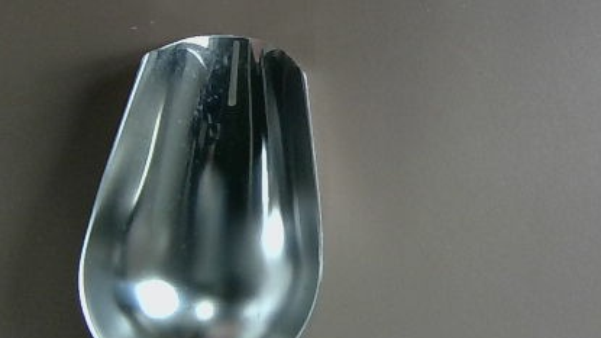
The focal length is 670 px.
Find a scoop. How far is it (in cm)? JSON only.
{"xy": [200, 260], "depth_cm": 29.0}
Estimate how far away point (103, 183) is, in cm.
28.0
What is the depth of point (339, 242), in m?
0.322
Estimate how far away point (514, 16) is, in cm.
31.9
